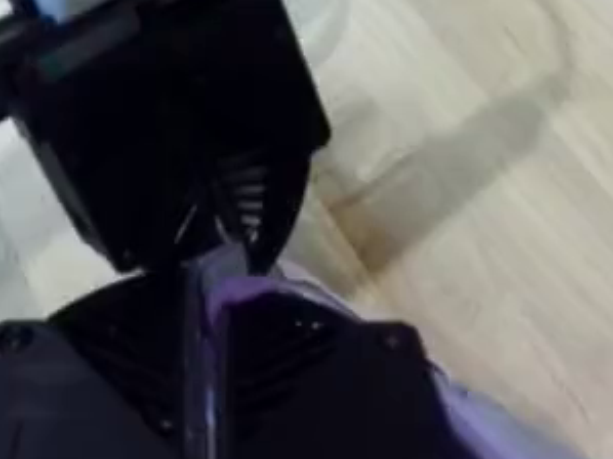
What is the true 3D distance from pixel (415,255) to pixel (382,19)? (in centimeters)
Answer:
About 12.4 cm.
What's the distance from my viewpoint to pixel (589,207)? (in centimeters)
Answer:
About 34.4 cm.
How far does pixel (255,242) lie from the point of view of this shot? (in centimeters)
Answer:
About 25.1 cm.
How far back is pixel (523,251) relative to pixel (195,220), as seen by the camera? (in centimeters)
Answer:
About 10.8 cm.
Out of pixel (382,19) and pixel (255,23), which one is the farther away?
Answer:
Pixel (382,19).
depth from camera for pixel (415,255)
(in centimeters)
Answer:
About 33.9 cm.
